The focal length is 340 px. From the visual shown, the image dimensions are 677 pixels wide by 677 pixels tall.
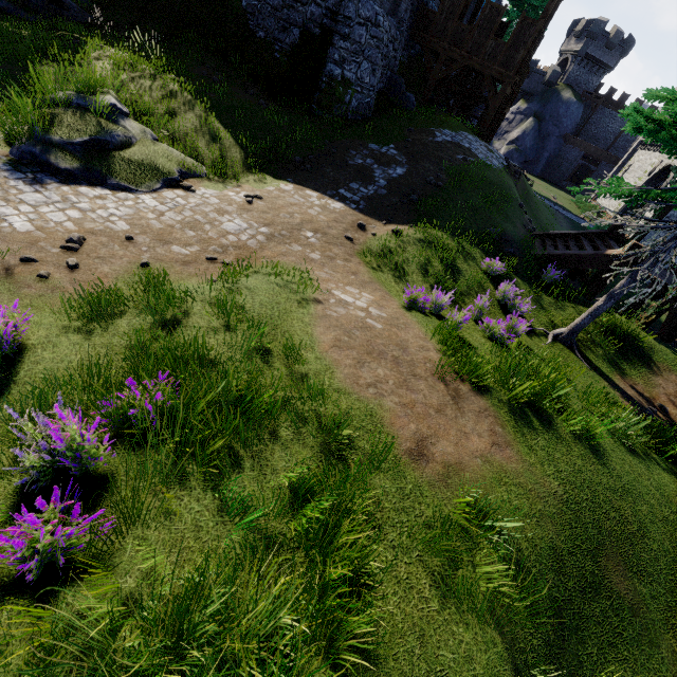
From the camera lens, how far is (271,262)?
24.8 ft

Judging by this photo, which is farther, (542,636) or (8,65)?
(8,65)

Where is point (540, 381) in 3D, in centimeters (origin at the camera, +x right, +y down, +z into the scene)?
(359, 76, 603)

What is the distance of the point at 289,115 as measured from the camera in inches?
568

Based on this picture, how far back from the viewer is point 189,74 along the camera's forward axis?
13758 millimetres

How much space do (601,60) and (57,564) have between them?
69.1 m

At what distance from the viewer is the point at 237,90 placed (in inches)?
569

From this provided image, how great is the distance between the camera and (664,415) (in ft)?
26.5

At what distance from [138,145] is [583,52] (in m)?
61.4

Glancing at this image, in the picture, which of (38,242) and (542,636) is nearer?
(542,636)

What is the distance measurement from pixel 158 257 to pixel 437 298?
6107 millimetres

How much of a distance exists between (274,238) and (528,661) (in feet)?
28.7

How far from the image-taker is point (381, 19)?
45.6ft

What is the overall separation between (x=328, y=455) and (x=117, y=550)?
2.10 m

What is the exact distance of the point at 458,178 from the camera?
13.1m

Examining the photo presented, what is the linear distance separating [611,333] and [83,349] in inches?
477

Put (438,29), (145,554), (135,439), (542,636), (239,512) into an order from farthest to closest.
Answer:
(438,29) > (542,636) > (135,439) > (239,512) > (145,554)

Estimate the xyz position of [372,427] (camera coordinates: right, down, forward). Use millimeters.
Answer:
(448, 1165, 4410)

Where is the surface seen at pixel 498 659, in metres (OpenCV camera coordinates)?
(1.43, 2.87, 3.02)

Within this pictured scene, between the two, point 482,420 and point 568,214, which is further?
point 568,214

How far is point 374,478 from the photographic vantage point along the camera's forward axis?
12.8 feet

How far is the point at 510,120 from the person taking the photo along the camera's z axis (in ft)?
160

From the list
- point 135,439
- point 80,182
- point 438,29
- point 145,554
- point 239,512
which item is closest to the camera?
point 145,554
